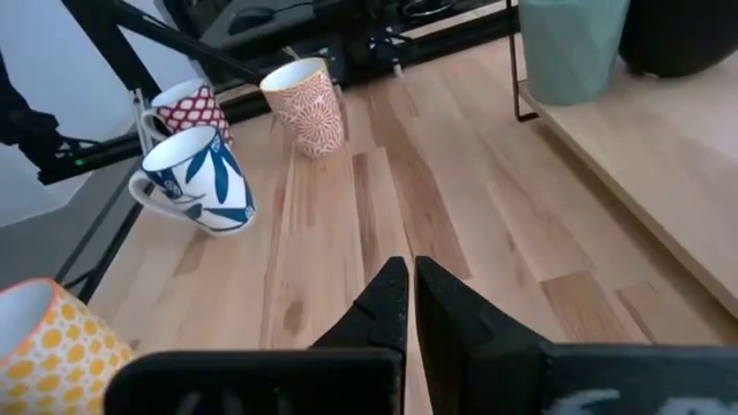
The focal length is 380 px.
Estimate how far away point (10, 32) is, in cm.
212.1
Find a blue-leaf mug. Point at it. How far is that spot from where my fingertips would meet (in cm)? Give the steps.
Where the fingertips would meet: pixel (412, 272), depth ≈ 10.9 cm
Blue-leaf mug: pixel (190, 167), depth ≈ 36.1 cm
Forward = object depth - fingertip depth = 36.1 - 10.9 = 25.2 cm
Right of the fingertips ≈ -19.0 cm
Down from the fingertips ≈ -5.8 cm
Straight-line distance = √(forward² + right² + down²) = √(25.2² + (-19.0)² + (-5.8)²) = 32.1 cm
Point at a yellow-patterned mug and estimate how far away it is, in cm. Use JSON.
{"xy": [65, 353], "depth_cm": 24.7}
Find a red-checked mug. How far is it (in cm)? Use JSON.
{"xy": [186, 107], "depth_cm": 51.8}
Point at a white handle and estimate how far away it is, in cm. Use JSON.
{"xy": [140, 179], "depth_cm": 38.4}
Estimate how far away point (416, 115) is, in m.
0.511
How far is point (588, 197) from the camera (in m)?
0.325
